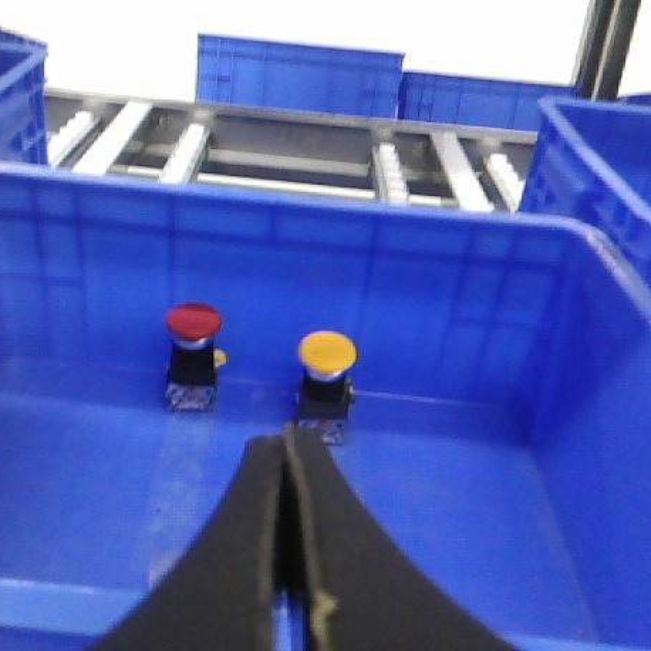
estimated width of the red button at <188, 320>: 4 cm
gripper opening for the yellow button at <324, 351>: 4 cm
sensor-to-red button at <188, 320> distance: 47 cm
estimated depth of the yellow button at <324, 351>: 45 cm
the crate at <242, 71> depth: 126 cm
